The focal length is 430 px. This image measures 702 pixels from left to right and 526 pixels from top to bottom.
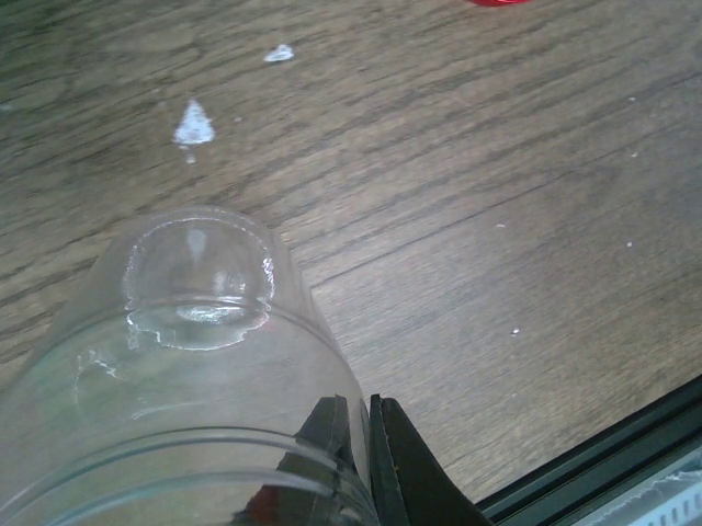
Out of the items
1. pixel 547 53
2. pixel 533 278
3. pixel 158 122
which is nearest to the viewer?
pixel 158 122

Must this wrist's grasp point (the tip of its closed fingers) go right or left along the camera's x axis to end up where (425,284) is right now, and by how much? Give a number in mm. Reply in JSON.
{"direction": "right", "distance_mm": 33}

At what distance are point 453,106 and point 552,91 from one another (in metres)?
0.051

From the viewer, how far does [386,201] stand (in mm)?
190

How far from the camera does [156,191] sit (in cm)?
16.3

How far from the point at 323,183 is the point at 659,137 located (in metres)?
0.181

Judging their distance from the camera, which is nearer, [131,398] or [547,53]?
[131,398]

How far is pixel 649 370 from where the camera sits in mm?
275

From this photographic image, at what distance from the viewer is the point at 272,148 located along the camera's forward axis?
171 millimetres

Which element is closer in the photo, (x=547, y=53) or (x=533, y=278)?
(x=547, y=53)

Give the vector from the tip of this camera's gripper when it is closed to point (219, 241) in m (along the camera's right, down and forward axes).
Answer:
(-0.053, -0.044, 0.071)

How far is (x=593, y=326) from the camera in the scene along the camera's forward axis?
24.8 cm

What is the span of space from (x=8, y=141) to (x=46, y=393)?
0.302 ft

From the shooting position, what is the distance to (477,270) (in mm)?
214

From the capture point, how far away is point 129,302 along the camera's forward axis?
161 mm

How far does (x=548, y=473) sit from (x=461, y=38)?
260 mm

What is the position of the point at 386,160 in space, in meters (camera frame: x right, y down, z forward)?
(0.013, -0.046, 0.185)

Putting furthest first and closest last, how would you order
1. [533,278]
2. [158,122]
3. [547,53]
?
[533,278] > [547,53] > [158,122]

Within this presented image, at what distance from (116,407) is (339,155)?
0.439 ft

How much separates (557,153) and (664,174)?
7.3 centimetres

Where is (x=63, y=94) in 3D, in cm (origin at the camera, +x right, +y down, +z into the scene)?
(-10.1, -5.9, 14.6)

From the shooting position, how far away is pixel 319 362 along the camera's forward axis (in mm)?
195

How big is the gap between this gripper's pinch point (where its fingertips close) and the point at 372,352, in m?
0.117

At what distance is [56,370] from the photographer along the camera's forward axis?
16.0 cm

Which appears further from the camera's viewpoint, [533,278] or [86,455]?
[533,278]

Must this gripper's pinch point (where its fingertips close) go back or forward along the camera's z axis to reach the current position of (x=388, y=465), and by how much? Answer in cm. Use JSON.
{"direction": "back", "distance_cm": 3.2}

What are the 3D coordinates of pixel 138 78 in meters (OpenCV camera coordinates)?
(-0.077, -0.067, 0.151)
